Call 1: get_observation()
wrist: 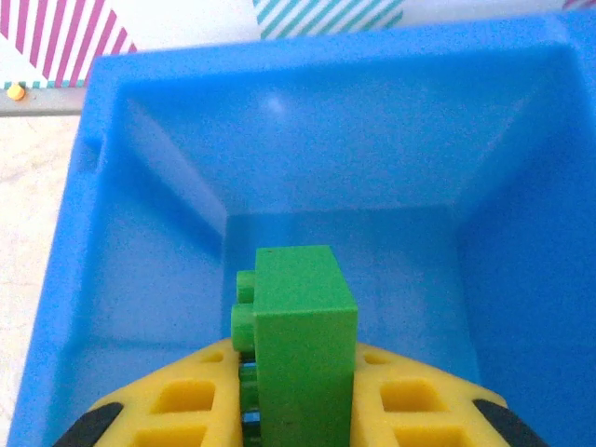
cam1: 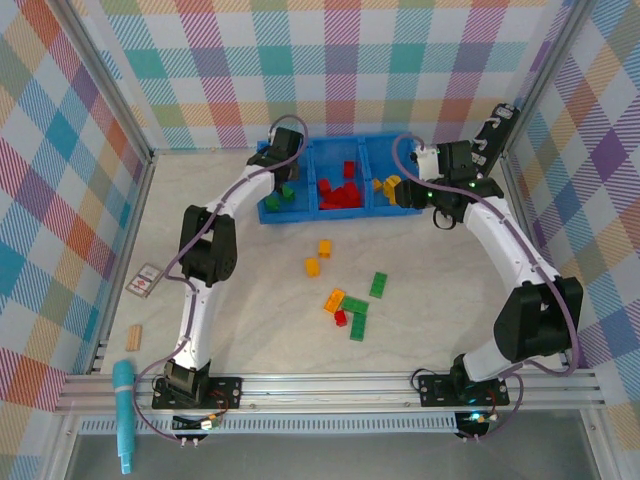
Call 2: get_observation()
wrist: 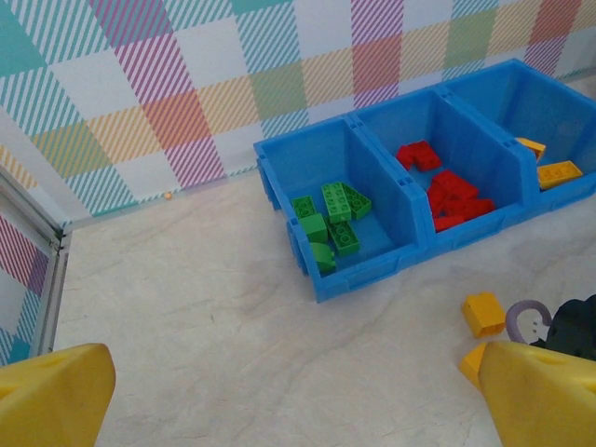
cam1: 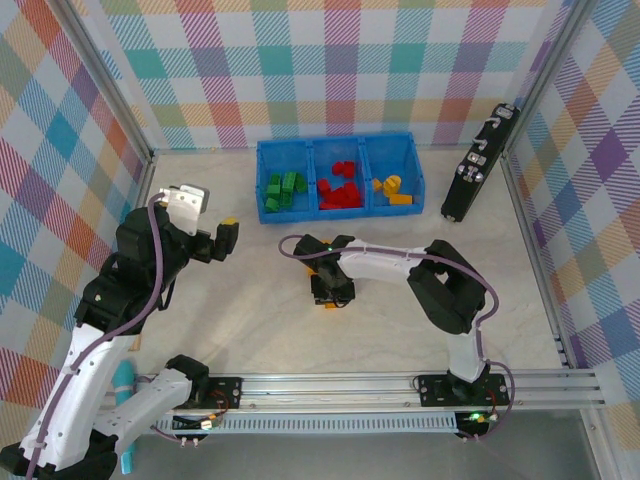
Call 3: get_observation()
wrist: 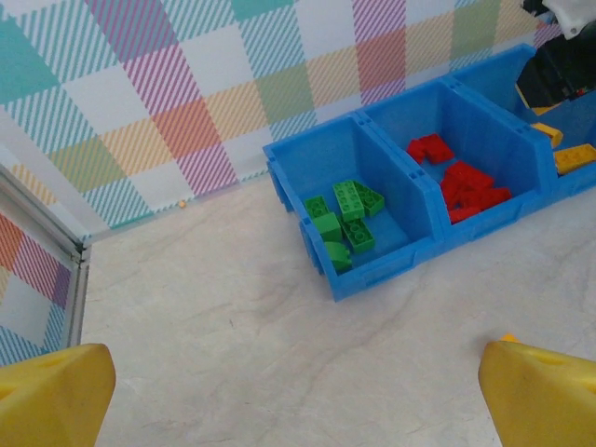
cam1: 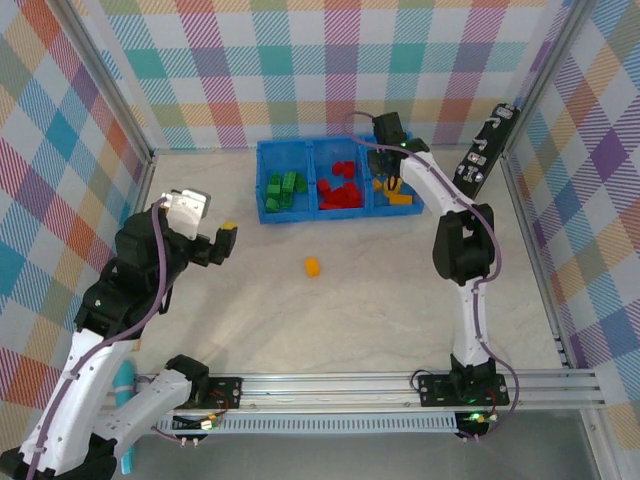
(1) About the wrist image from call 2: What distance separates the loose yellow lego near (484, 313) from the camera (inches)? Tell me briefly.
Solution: The loose yellow lego near (484, 313) sits about 16.3 inches away.
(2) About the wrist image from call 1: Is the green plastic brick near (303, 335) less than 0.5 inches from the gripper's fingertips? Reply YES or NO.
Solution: NO
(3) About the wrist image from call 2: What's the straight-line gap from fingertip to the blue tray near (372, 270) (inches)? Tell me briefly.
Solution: The fingertips are 14.6 inches from the blue tray near (372, 270).
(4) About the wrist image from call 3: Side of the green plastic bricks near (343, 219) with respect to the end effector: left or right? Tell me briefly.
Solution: Hmm, right.
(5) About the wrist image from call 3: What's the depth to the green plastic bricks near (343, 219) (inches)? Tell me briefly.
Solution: The green plastic bricks near (343, 219) sits about 20.8 inches away.
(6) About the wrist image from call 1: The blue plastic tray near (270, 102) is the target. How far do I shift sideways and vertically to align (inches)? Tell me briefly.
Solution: Adjust 0.3 inches to the left and 2.2 inches up.
